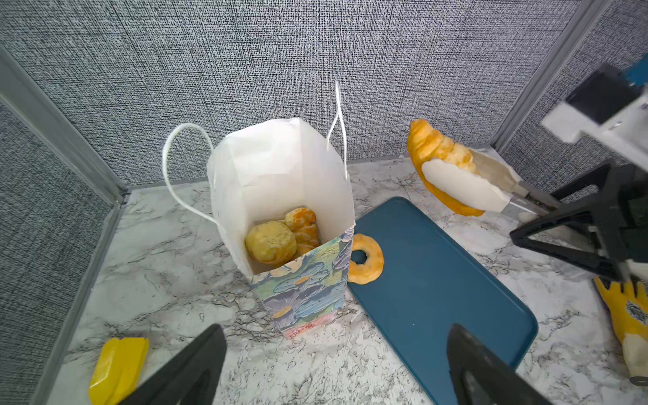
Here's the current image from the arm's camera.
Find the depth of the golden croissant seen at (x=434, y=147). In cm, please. about 26.5 centimeters
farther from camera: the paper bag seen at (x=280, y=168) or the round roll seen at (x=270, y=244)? the paper bag
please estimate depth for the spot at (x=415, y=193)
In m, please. about 0.630 meters
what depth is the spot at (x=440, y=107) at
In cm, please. about 67.6 centimeters
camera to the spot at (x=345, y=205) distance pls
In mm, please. about 285 millimeters
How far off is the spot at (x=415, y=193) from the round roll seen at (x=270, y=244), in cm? about 45.1 centimeters
